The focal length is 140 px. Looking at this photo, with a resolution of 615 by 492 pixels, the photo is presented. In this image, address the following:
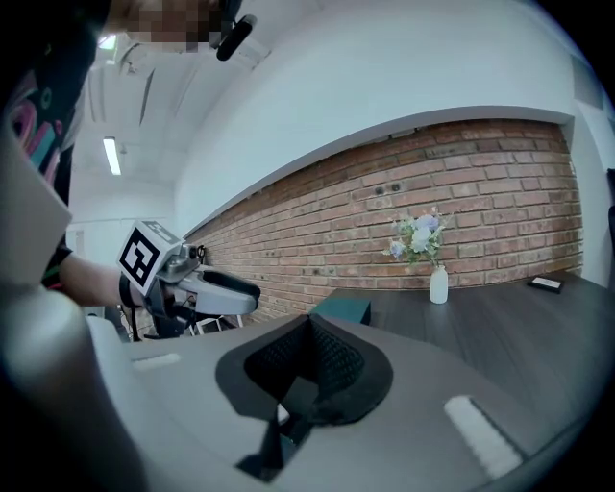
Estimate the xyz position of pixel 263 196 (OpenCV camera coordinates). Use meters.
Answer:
(-0.326, -0.339, 0.966)

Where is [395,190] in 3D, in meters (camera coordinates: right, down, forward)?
(0.351, -0.221, 0.525)

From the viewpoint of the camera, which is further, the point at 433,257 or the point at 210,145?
the point at 210,145

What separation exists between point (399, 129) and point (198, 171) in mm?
2093

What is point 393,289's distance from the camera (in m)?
0.566

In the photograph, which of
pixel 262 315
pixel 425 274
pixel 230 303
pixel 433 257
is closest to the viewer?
pixel 230 303

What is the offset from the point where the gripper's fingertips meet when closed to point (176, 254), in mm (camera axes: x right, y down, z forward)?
(-173, -40, 47)

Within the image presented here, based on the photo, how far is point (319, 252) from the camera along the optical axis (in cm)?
76.2

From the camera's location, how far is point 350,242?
663mm

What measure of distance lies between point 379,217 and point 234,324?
179.2cm

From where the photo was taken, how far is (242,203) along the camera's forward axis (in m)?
1.123

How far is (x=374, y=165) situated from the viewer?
1.825 ft

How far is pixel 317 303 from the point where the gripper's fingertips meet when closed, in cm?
75.3

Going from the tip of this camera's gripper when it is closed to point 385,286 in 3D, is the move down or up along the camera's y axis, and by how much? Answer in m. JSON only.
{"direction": "down", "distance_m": 0.135}

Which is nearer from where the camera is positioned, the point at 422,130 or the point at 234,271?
the point at 422,130

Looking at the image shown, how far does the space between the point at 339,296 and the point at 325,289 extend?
0.151m

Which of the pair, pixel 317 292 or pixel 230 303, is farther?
pixel 317 292

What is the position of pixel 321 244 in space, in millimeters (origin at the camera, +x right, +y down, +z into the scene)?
(59, 0, 751)

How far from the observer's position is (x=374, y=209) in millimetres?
584

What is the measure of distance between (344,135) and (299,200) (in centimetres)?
41.4

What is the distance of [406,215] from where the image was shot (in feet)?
1.678

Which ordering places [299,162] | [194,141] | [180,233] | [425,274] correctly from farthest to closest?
[180,233], [194,141], [299,162], [425,274]

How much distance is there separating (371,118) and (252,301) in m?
0.668

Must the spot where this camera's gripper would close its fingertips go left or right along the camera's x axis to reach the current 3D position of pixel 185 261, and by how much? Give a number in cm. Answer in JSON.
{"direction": "left", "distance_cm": 15.9}

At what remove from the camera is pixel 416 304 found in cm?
41.4

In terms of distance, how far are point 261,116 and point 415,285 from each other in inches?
50.11

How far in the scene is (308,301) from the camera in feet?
2.737
